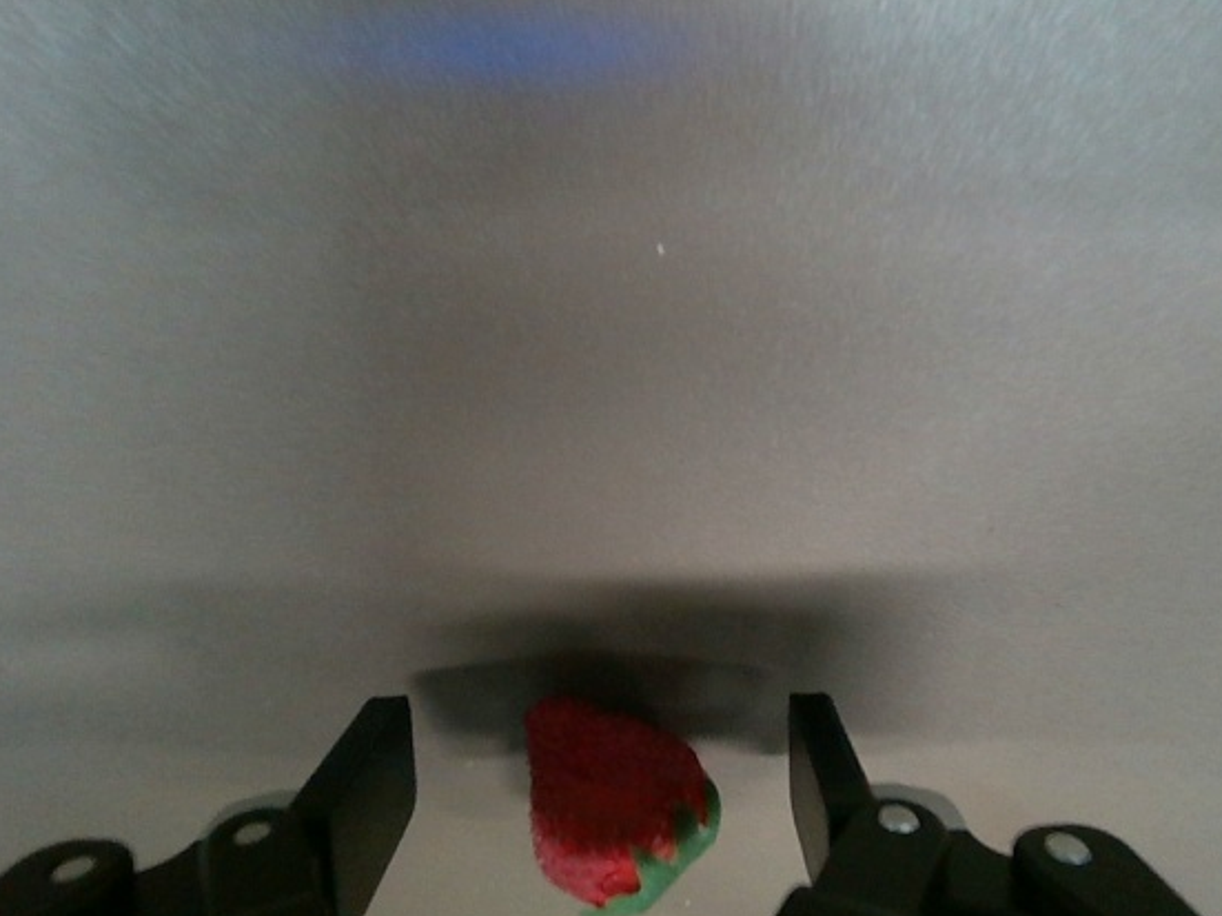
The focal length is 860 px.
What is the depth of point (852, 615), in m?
0.144
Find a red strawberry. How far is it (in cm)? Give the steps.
Location: (624, 795)
Edge pixels: (533, 810), (717, 798)
Size in pixels = sqrt((717 - 533)^2 + (810 - 798)^2) = 184 px
Actual size ≈ 3.1 cm
Distance from the camera = focal length * actual size / size in pixels = 860 * 3.1 / 184 = 14.5 cm
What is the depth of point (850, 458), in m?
0.131
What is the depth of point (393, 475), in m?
0.134
